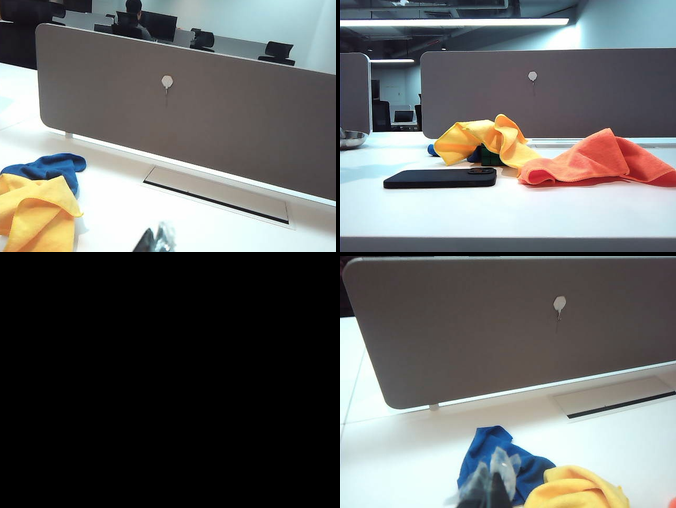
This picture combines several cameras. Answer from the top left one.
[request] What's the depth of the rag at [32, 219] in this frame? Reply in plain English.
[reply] The rag at [32, 219] sits 16.4 in from the camera.
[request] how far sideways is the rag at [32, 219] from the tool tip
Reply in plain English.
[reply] The horizontal offset in the image from the tool tip to the rag at [32, 219] is 9.0 in left.
